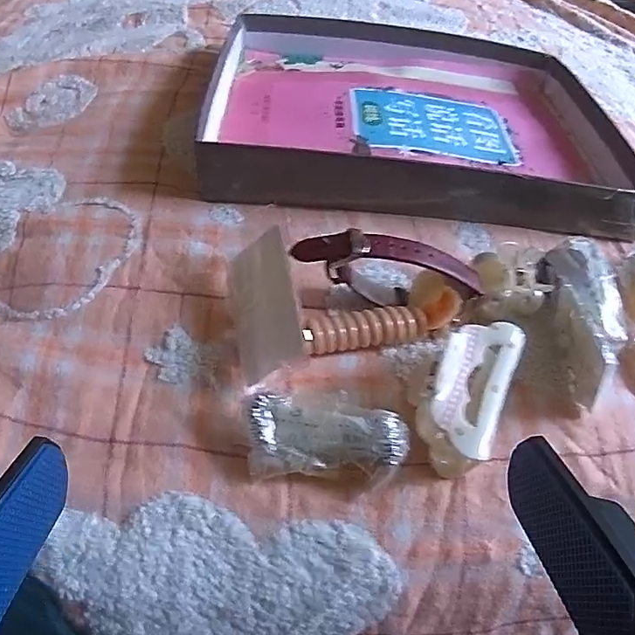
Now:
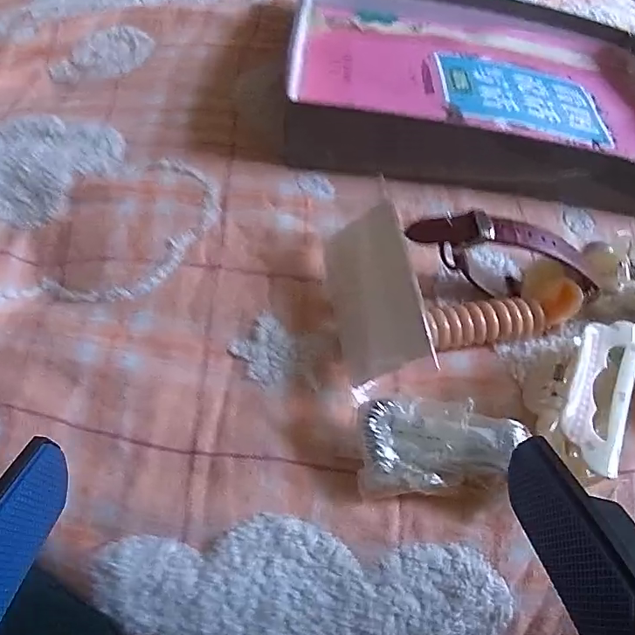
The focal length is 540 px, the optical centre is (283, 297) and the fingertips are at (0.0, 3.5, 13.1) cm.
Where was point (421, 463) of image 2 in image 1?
[302, 447]
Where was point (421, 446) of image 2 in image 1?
[301, 432]
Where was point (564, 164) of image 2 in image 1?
[457, 184]
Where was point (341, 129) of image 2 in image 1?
[248, 165]
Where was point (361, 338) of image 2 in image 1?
[252, 344]
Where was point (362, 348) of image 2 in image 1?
[252, 352]
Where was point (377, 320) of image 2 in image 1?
[264, 329]
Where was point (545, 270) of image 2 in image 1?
[428, 280]
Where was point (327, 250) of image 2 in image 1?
[230, 271]
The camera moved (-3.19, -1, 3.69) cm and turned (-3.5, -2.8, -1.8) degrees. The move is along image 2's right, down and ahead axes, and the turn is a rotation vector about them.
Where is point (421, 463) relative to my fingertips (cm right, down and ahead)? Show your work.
Same point in image 1: (302, 447)
Lens distortion: too large to triangulate
Depth: about 17.7 cm
Right of the camera: about 4.8 cm
Down from the camera: about 5.8 cm
From the fingertips = (right, down, depth) - fingertips = (4.8, 5.8, 17.7) - (0.0, 3.5, 13.1) = (4.8, 2.3, 4.6) cm
Would closing now pinch that exact spot? no
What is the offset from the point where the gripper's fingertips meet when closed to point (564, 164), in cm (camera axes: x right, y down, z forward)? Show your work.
Same point in image 1: (457, 184)
Lens distortion: too large to triangulate
Depth: about 24.7 cm
Right of the camera: about 14.6 cm
Down from the camera: about -6.9 cm
From the fingertips = (right, down, depth) - fingertips = (14.6, -6.9, 24.7) - (0.0, 3.5, 13.1) = (14.6, -10.4, 11.6) cm
Would closing now pinch that exact spot? no
